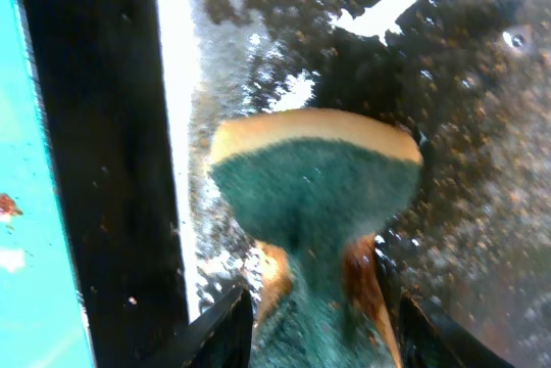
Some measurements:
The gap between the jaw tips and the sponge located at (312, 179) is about 3.9 cm.
